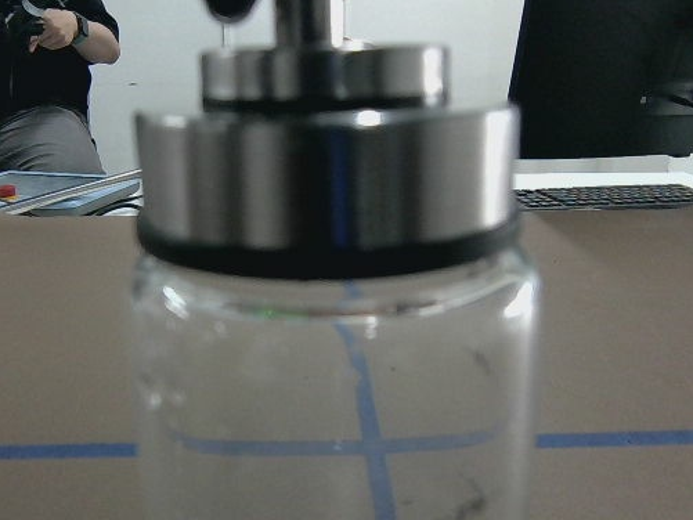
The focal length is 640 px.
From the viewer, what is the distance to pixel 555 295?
1.542 ft

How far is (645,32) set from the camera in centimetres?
75.5

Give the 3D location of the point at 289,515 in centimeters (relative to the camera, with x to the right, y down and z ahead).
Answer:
(-1.4, 6.5, 16.3)

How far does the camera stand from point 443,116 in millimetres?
136

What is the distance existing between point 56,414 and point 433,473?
7.48 inches

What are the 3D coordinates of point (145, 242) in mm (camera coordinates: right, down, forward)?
(-40, -3, 125)

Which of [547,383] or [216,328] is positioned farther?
[547,383]

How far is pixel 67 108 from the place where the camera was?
1.56 metres

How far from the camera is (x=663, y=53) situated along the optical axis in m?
0.77

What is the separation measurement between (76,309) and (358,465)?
0.991ft

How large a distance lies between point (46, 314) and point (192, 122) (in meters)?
0.36

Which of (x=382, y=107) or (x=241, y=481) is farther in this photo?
(x=241, y=481)

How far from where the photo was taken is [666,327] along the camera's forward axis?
420 mm

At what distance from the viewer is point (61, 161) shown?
4.443 feet

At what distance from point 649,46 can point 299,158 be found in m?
0.79

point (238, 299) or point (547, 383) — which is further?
point (547, 383)

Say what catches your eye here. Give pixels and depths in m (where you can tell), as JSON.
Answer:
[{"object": "person", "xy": [33, 47]}, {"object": "bottle", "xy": [328, 379], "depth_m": 0.174}]

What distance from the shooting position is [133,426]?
0.30m
